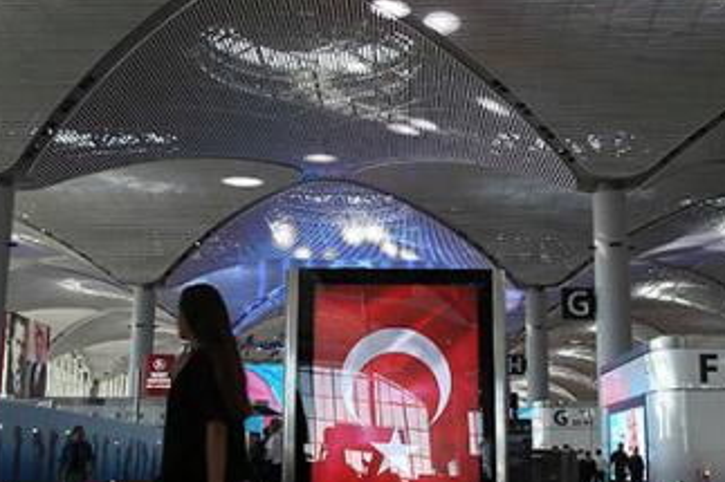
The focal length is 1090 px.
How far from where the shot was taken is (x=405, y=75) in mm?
27151

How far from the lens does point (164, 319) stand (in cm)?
6691

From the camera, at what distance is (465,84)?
90.1 feet

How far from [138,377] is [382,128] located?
20135mm

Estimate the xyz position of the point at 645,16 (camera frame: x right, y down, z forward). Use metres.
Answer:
(6.09, -4.83, 23.61)

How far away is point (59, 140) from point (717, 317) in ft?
152

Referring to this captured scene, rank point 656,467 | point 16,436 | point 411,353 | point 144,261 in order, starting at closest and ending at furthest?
1. point 411,353
2. point 16,436
3. point 656,467
4. point 144,261

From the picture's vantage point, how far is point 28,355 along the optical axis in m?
57.9

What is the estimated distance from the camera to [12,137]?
29.3m

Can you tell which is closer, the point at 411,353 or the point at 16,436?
the point at 411,353

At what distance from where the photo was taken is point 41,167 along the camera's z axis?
1238 inches

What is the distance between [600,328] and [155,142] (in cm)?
1460

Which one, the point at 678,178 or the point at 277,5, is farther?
the point at 678,178

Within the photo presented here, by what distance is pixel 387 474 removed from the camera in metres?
4.96

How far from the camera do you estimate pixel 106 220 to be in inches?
1650

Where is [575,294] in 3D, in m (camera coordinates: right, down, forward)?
(6.59, 1.67, 33.60)

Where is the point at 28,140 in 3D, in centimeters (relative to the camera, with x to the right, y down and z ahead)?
(-886, -267, 2942)

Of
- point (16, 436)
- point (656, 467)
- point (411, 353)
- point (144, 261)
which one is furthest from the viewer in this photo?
point (144, 261)

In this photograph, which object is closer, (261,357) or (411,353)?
(411,353)

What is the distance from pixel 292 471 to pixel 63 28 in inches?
848

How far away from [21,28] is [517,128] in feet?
42.9

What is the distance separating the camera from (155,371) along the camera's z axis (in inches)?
1777

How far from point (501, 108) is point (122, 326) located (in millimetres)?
47928
